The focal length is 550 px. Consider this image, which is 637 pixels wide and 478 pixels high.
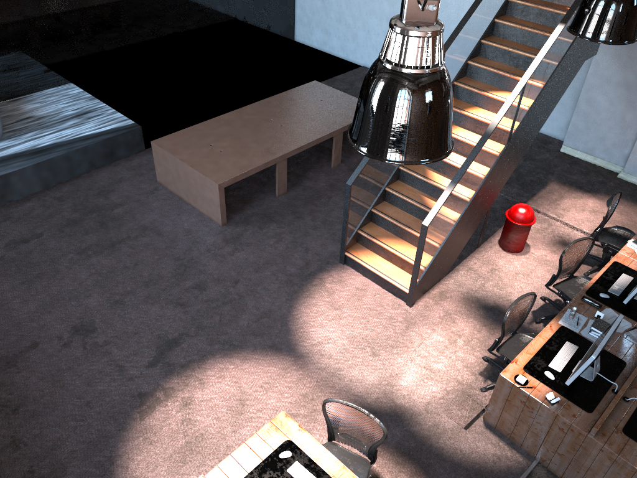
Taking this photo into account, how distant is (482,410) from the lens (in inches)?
226

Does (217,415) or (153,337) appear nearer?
(217,415)

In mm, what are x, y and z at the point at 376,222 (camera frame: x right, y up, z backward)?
(783, 224, -7503)

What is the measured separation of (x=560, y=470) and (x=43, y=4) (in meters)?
10.5

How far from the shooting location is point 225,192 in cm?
876

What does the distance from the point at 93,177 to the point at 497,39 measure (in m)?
6.48

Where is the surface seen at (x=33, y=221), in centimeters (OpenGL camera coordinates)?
(-411, 25, -797)

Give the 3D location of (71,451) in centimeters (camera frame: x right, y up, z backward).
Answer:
(-234, -201, -523)

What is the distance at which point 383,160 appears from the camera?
2146mm

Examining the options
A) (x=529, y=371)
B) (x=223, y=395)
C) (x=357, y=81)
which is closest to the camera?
(x=529, y=371)

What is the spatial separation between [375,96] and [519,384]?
397cm

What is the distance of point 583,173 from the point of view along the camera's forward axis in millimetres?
9669

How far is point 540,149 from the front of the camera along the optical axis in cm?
1030

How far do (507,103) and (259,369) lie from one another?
13.4 feet

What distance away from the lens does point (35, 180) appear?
27.7 feet

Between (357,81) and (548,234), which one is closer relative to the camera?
(548,234)

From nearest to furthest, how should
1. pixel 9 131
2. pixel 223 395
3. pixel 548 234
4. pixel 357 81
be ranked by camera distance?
pixel 223 395
pixel 548 234
pixel 9 131
pixel 357 81

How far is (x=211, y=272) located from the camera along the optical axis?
727 cm

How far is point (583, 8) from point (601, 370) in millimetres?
3412

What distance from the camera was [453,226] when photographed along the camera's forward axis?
22.3ft

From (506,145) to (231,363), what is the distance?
13.8 feet

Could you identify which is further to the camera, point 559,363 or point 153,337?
point 153,337

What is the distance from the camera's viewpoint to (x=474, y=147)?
624cm
